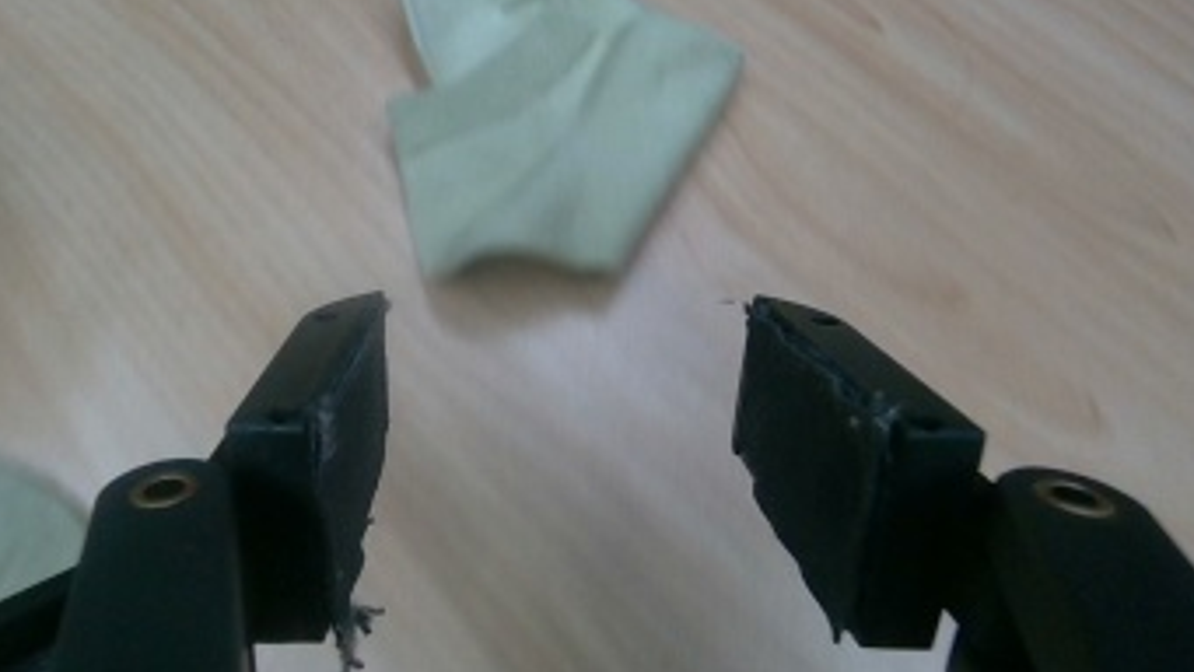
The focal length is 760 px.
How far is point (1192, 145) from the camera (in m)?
0.23
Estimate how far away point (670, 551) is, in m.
0.17
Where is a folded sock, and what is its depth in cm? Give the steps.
Pixel: (554, 113)
Endpoints: (402, 94), (720, 113)
Apparent size = sqrt((720 - 402)**2 + (113 - 94)**2) = 319 px
True size ~ 9.4 cm
Distance from the camera = focal length * true size / apparent size = 760 * 9.4 / 319 = 22.4 cm
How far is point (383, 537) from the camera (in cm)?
17.4
